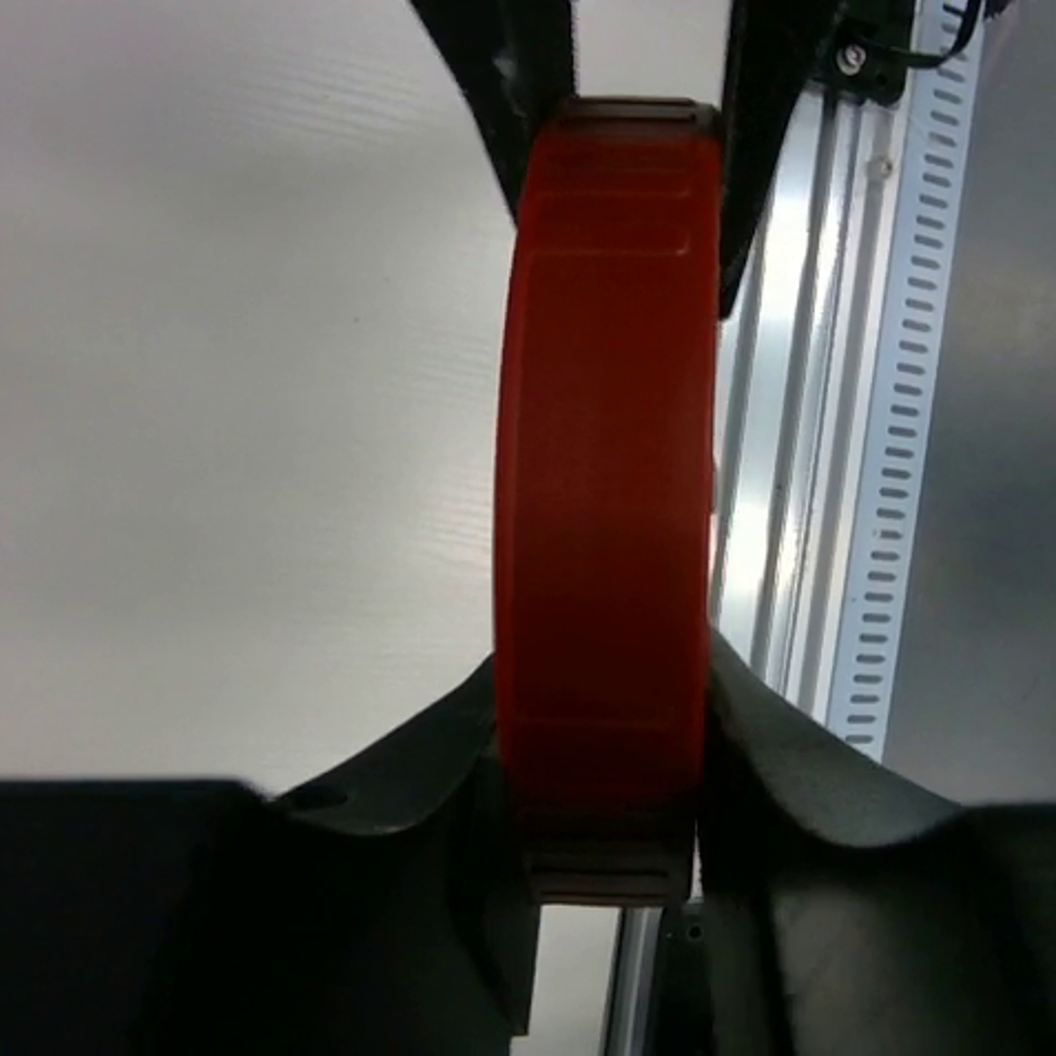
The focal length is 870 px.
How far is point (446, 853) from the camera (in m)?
0.063
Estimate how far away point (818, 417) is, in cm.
43.8
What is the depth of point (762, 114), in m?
0.094
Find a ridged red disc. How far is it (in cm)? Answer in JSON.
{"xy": [603, 437], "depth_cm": 8.2}
